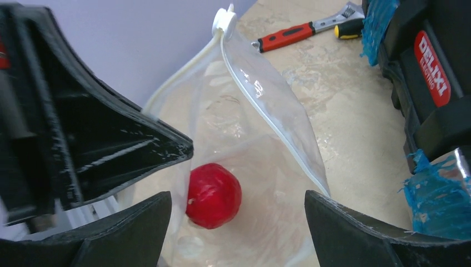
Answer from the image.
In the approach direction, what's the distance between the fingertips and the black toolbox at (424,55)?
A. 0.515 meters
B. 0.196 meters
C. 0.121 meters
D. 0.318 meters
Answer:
C
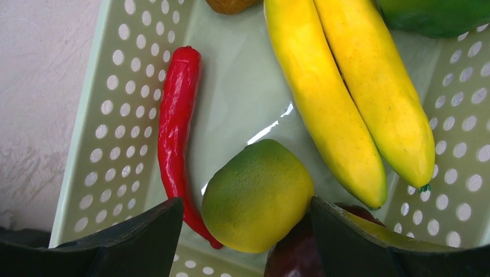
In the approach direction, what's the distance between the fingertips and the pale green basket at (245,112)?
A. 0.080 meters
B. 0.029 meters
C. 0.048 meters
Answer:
A
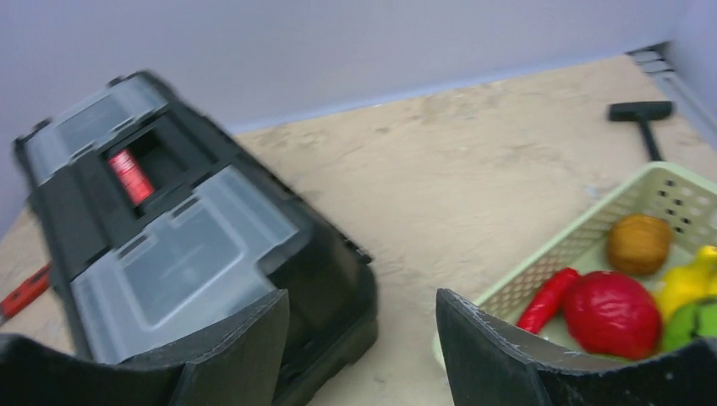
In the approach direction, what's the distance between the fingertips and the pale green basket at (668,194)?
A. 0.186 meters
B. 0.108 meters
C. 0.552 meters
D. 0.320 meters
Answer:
A
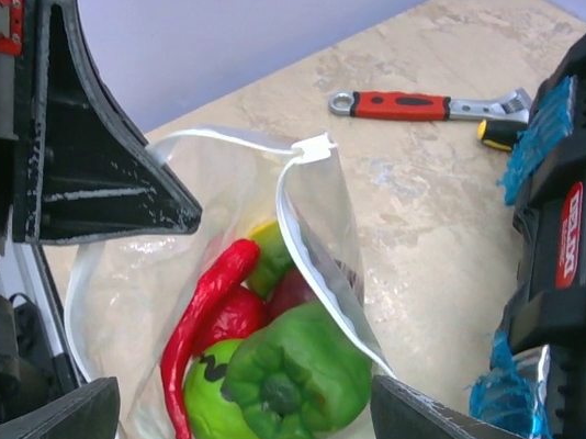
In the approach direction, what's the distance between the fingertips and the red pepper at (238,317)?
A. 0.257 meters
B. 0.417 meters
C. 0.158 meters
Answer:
C
